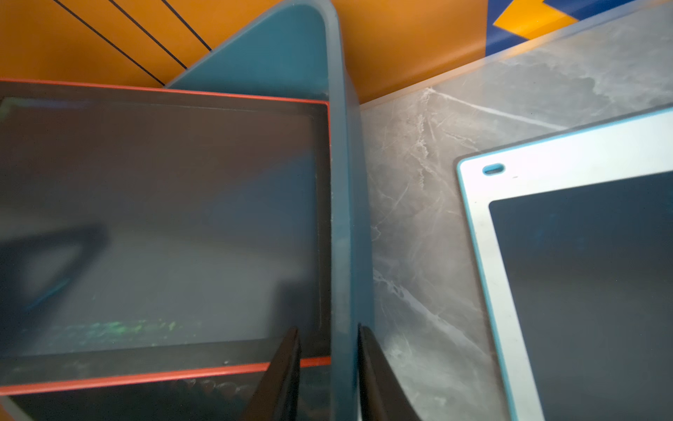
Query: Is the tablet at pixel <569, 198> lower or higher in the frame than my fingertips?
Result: higher
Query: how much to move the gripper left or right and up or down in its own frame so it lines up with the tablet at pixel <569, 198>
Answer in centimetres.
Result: 12.0 to the right; 3.8 up
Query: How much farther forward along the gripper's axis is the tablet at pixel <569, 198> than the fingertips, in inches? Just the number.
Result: 1.8
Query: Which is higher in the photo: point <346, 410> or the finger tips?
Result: the finger tips
